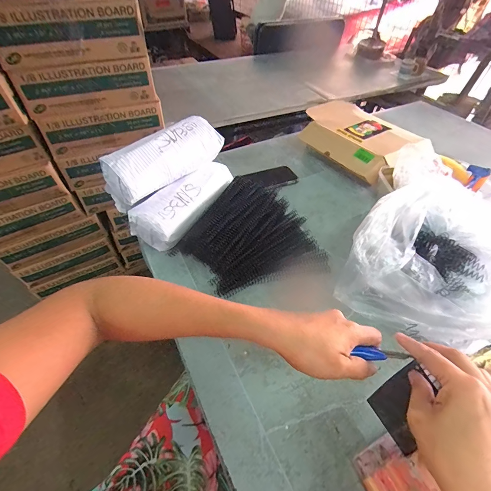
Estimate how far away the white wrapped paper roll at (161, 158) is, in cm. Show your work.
Opposite edges: (105, 190), (212, 126)
Actual span: about 27.6 cm
Apparent span = sqrt((212 - 105)^2 + (190 - 126)^2) = 125 px
Focal length: about 280 px
Depth = focal length * actual span / apparent span = 280 * 27.6 / 125 = 61.8 cm
